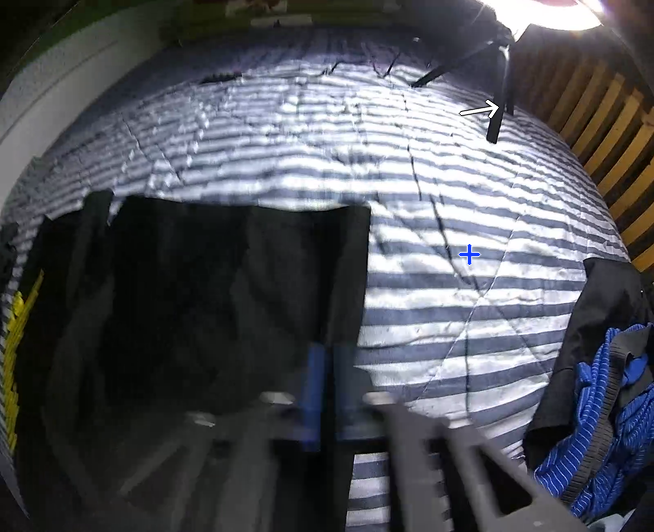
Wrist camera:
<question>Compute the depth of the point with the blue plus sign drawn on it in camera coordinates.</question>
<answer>The depth of the point with the blue plus sign drawn on it is 157 millimetres.</answer>
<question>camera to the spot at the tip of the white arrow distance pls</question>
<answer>The distance from the camera to the spot at the tip of the white arrow is 203 millimetres.</answer>
